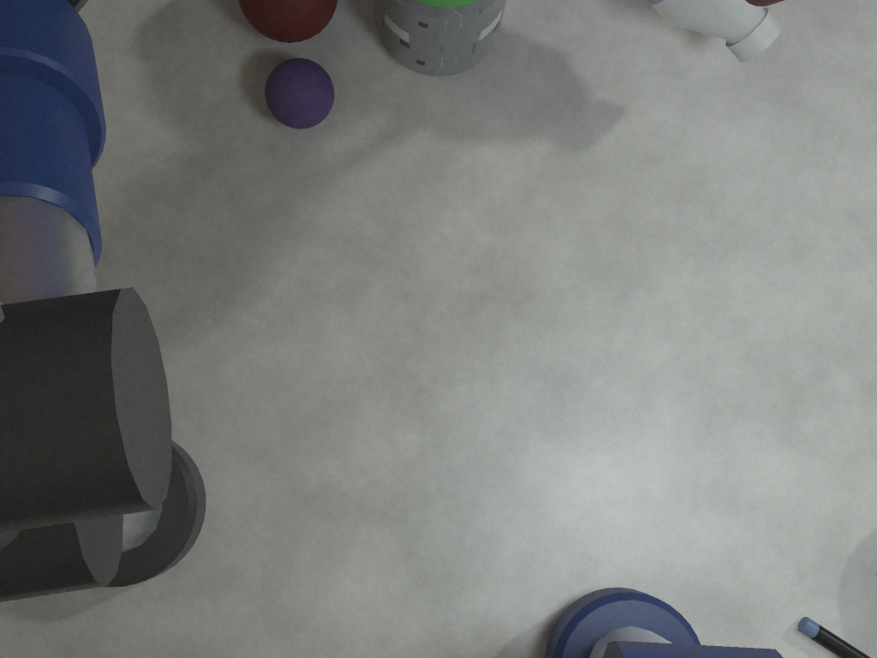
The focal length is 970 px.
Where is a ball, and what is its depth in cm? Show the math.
Position in the image: (299, 93)
Endpoints: (299, 58), (299, 128)
Span in the image = 128 - 58 = 70 px
True span ≈ 4.2 cm
Depth = focal length × true span / span in the image = 970 × 4.2 / 70 = 58.2 cm
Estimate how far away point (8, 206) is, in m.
0.315
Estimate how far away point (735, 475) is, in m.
0.600
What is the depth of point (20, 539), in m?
0.361
